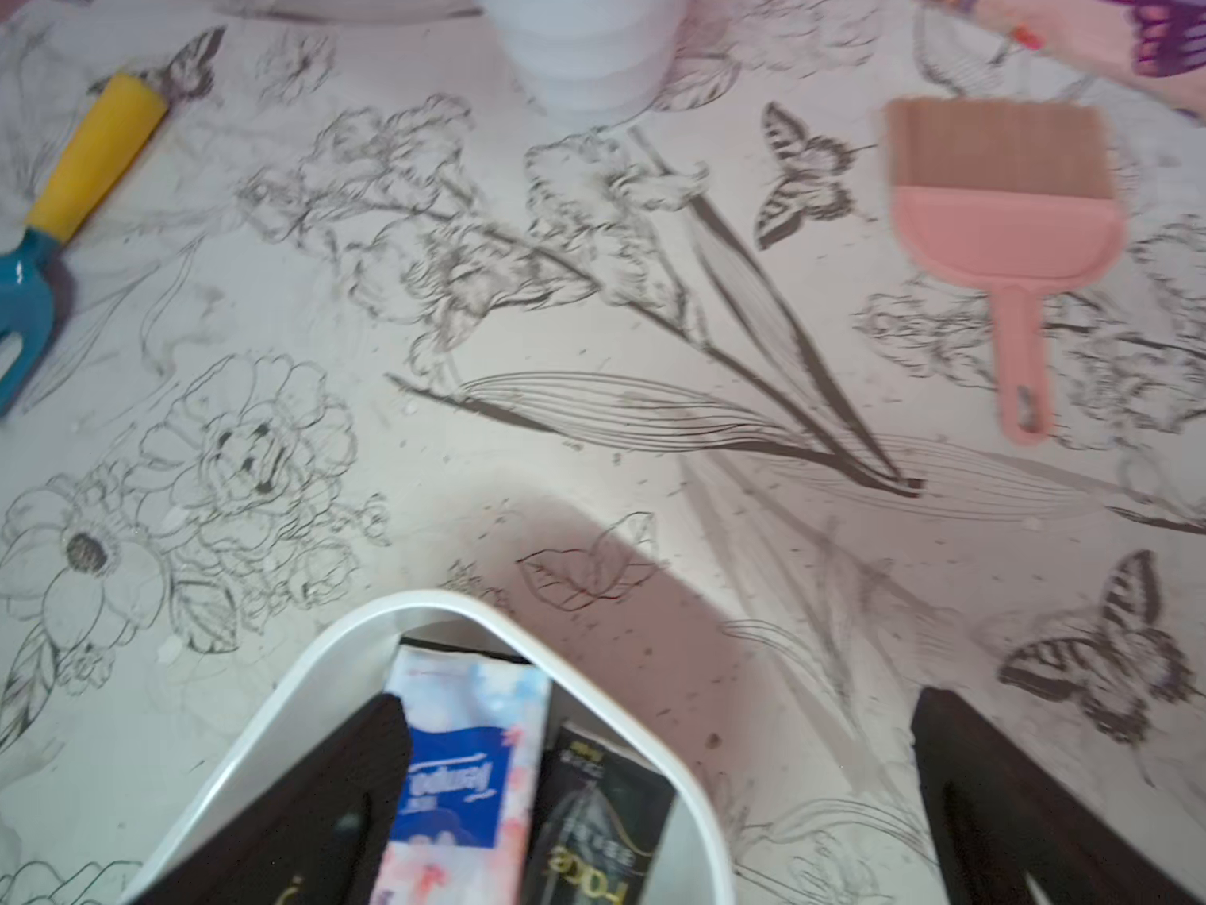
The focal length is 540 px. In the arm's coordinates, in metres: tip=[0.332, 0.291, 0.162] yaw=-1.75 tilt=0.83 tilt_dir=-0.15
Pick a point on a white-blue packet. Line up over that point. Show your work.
White-blue packet: pixel (461, 745)
Where the gripper would land: (671, 674)
Offset right in the picture: about -0.069 m
Offset up in the picture: about -0.019 m
Picture right, in the arm's axes = (cos(yaw), sin(yaw)) = (cos(-1.75), sin(-1.75)) = (-0.178, -0.984)
Picture up, in the arm's axes = (-sin(yaw), cos(yaw)) = (0.984, -0.178)
Move = offset right * picture right + offset up * picture up = -0.069 * (-0.178, -0.984) + (-0.019) * (0.984, -0.178) = (-0.006, 0.071) m
Target = tip + move = (0.332, 0.291) + (-0.006, 0.071) = (0.326, 0.362) m
Length of the move = sqrt((-0.006)^2 + 0.071^2) = 0.071 m
Lined up to begin with (within 0.02 m)? 0.071 >= 0.02, so no
